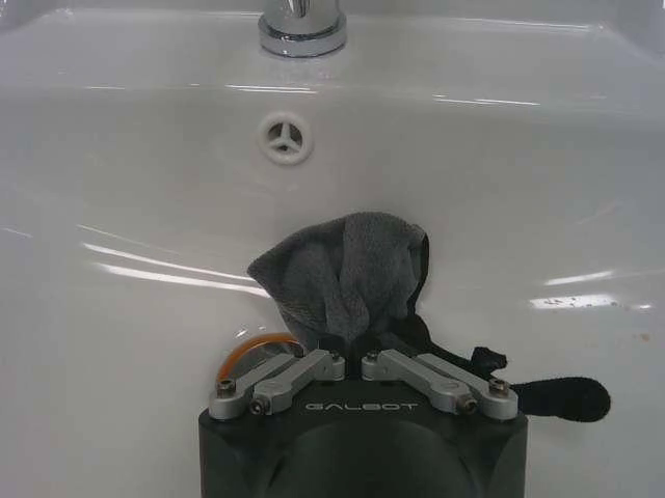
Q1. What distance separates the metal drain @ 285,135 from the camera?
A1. approx. 7.8 inches

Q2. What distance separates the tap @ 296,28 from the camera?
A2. approx. 8.1 inches

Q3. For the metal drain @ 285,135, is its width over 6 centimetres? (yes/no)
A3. no

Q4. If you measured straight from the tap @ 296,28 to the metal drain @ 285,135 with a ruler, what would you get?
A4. approx. 2.3 inches

